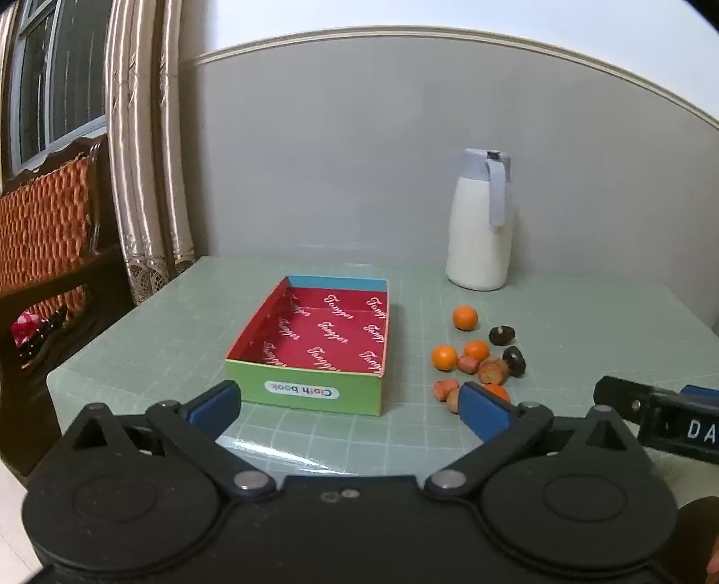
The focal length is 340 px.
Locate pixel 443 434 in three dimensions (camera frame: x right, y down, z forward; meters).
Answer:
(0.090, 0.131, 0.304)

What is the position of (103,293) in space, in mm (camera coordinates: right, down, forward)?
(-676, -26, 720)

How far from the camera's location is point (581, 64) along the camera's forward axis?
0.47 metres

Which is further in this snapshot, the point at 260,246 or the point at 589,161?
the point at 260,246

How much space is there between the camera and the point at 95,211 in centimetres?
67.6

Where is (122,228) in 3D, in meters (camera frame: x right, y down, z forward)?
(-0.586, -0.190, 0.690)

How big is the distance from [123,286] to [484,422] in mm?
954

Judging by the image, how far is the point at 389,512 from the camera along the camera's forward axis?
2.02 inches

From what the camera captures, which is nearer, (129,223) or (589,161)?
(589,161)

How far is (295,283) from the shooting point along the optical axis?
527 millimetres

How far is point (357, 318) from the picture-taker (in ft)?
1.67

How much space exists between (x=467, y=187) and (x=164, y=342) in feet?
1.85

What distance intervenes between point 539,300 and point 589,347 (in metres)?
0.17

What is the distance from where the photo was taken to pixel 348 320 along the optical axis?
0.51 meters

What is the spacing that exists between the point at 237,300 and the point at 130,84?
1.977 feet

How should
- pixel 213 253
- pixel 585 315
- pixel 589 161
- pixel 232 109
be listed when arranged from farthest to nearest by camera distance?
pixel 213 253 > pixel 232 109 > pixel 589 161 > pixel 585 315

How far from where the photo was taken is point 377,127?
2.112 feet

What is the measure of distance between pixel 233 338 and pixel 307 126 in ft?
1.62

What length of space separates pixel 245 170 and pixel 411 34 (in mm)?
503

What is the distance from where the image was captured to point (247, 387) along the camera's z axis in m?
0.33

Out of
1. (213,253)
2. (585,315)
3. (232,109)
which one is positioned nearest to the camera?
(585,315)

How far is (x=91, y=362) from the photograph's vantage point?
1.254 ft
